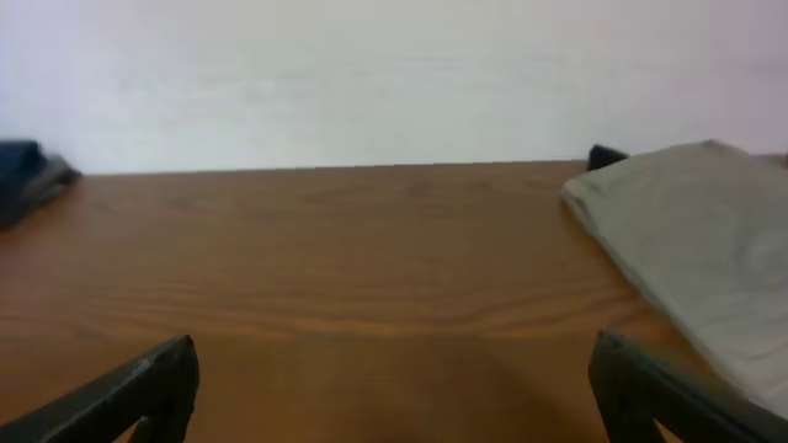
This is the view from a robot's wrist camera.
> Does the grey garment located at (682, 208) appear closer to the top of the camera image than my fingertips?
Yes.
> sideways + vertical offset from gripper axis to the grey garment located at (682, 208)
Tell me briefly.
The gripper should go 28.9cm right and 8.2cm down.
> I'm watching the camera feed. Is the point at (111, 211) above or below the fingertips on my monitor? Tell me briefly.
In the picture, the point at (111, 211) is above the fingertips.
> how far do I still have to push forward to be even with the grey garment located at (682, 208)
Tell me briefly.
Roughly 29.4cm ahead of the tips.
